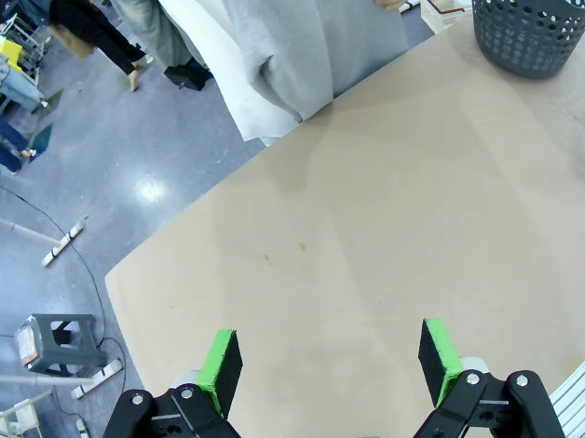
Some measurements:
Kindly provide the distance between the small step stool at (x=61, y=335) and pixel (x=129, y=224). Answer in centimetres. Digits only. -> 81.1
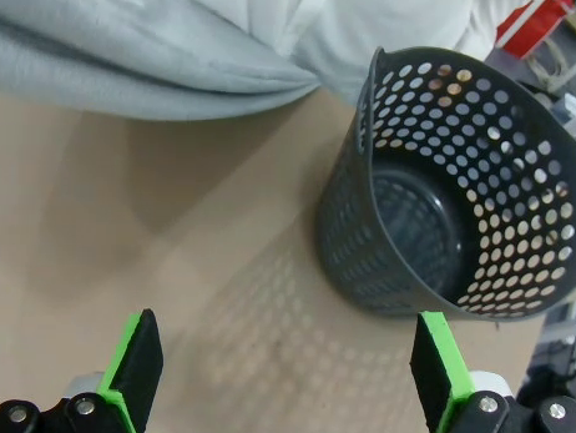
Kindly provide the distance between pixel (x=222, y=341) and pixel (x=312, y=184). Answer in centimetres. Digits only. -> 20.6
